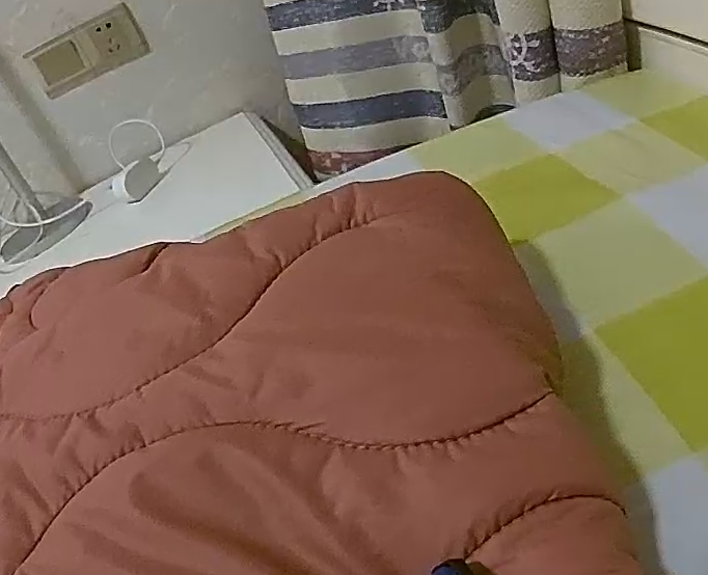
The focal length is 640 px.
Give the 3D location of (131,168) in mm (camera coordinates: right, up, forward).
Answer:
(-293, 168, 825)

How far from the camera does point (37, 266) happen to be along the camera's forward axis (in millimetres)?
788

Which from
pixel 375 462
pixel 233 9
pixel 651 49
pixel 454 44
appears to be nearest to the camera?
pixel 375 462

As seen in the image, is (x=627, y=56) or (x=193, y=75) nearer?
(x=627, y=56)

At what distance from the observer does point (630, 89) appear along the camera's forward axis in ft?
1.075

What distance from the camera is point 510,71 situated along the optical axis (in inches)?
14.84

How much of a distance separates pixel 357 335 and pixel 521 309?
0.148 feet

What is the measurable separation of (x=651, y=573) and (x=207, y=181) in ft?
2.474

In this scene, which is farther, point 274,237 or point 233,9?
point 233,9

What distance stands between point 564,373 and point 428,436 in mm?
71

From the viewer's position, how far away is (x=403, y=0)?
0.629 meters

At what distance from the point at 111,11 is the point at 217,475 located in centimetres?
93.0

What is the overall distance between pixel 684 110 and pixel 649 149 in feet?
0.173

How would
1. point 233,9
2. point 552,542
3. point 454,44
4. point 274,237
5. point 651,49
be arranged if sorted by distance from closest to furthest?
point 552,542, point 274,237, point 651,49, point 454,44, point 233,9

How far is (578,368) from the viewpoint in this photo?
7.23 inches

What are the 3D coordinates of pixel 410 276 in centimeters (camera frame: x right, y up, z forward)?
(1.6, 0.3, 17.6)

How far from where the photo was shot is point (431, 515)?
118 mm

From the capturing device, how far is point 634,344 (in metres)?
0.186

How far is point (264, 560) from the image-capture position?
11.7 cm

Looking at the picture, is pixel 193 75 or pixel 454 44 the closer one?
pixel 454 44

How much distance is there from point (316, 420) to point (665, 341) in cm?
11.5

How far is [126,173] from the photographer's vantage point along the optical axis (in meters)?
0.819

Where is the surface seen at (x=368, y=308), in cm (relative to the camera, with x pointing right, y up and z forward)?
(0.4, -0.5, 16.8)
